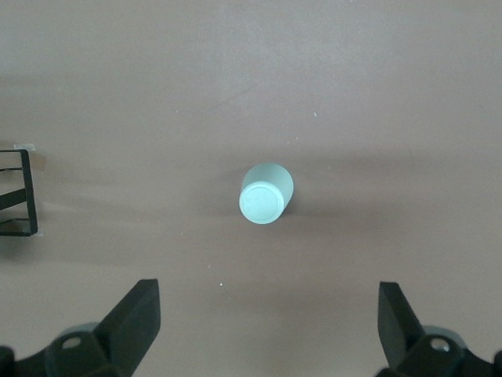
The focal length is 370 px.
- How far forward must the end effector still travel before its fingertips come level with the pale mint tumbler at (266, 194)?
- about 30.0 centimetres
- Is my end effector aligned on the pale mint tumbler at (266, 194) inside 1 centimetre?
- no
